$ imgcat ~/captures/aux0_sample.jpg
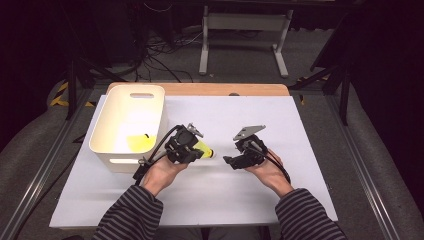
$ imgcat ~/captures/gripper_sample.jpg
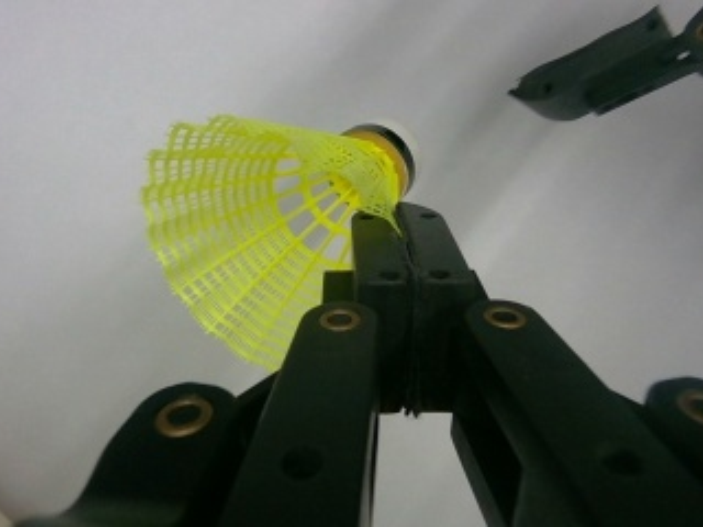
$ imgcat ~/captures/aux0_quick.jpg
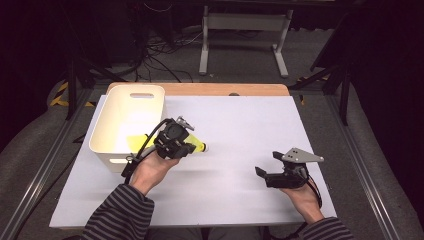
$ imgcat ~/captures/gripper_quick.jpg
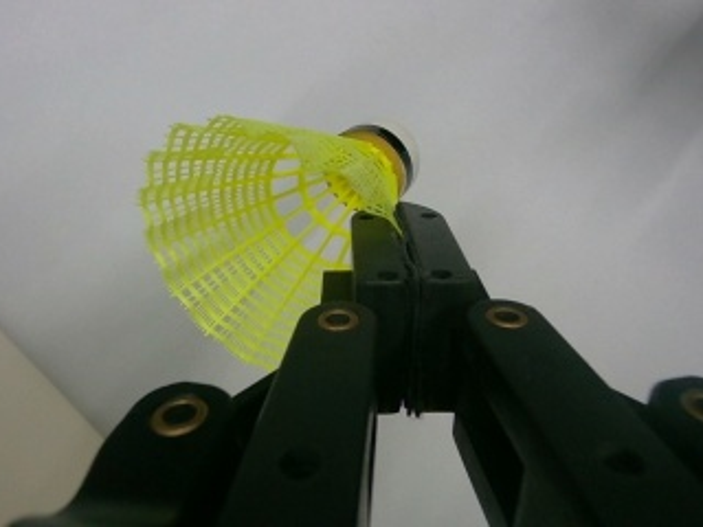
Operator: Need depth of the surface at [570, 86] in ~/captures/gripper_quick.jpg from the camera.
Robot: roughly 26.9 cm
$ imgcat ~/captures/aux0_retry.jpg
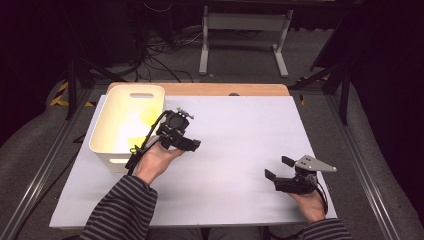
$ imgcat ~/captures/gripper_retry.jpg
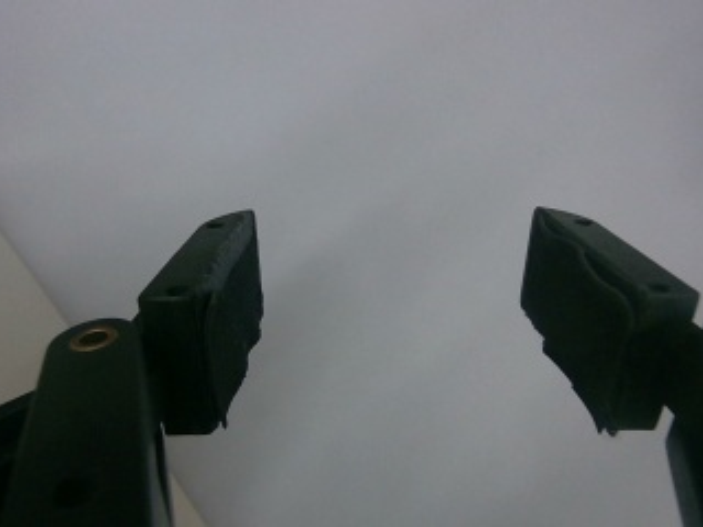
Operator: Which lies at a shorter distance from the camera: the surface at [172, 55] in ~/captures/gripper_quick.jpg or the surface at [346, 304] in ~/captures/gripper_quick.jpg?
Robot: the surface at [346, 304] in ~/captures/gripper_quick.jpg
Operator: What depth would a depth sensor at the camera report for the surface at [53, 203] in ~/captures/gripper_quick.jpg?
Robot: roughly 23.3 cm
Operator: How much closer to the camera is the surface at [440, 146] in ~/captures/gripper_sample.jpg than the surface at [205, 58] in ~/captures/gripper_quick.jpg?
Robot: 4.4 cm
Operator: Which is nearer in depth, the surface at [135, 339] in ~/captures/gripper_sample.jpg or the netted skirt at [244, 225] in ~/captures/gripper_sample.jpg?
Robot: the netted skirt at [244, 225] in ~/captures/gripper_sample.jpg
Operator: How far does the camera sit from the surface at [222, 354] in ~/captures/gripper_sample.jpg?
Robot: roughly 18.6 cm
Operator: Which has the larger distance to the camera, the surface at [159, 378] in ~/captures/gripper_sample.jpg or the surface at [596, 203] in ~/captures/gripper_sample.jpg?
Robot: the surface at [596, 203] in ~/captures/gripper_sample.jpg
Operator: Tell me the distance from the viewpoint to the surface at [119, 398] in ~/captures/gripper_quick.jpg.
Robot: roughly 21.1 cm
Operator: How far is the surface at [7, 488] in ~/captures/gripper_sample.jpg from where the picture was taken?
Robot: roughly 16.9 cm
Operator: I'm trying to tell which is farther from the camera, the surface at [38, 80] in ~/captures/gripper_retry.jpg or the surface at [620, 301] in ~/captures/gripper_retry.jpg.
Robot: the surface at [38, 80] in ~/captures/gripper_retry.jpg
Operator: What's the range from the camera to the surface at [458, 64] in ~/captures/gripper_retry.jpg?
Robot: roughly 25.6 cm
